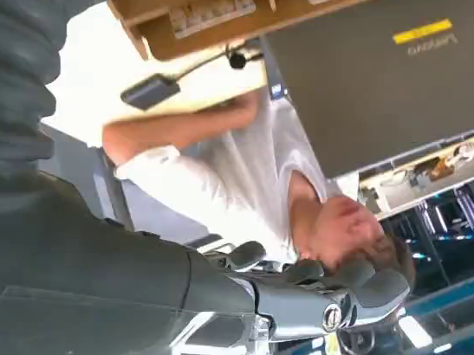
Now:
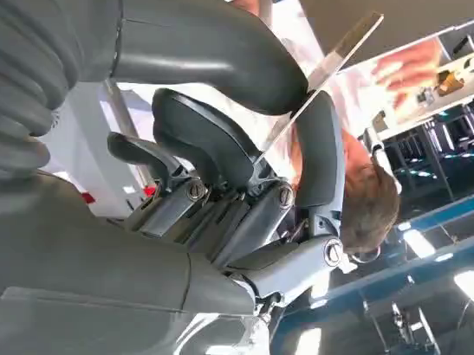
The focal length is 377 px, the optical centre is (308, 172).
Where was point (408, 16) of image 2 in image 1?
[401, 128]
